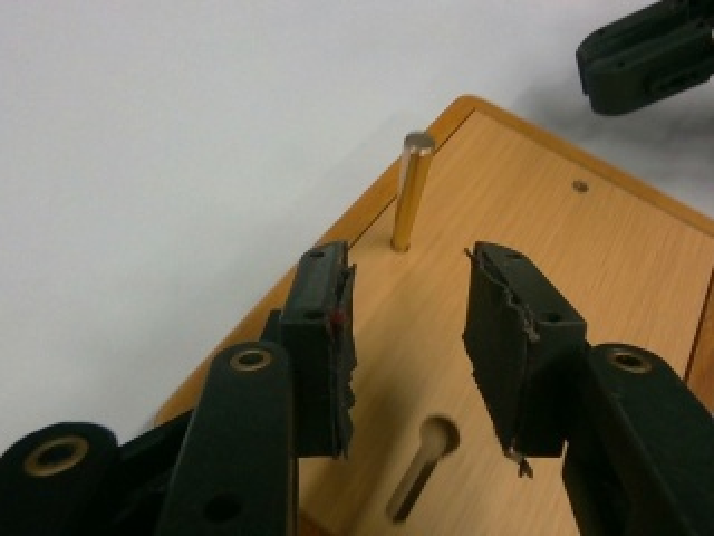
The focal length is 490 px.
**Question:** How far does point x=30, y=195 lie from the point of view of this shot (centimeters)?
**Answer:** Approx. 17.5 centimeters.

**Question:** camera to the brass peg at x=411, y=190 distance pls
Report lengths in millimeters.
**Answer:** Approx. 139 millimeters.

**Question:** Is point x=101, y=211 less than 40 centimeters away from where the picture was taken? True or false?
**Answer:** True.

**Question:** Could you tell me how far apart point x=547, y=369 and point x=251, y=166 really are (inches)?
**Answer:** Approx. 6.0 inches.

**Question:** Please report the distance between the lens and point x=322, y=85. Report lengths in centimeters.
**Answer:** Approx. 22.7 centimeters.

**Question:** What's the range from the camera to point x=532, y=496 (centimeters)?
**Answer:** Approx. 11.7 centimeters.

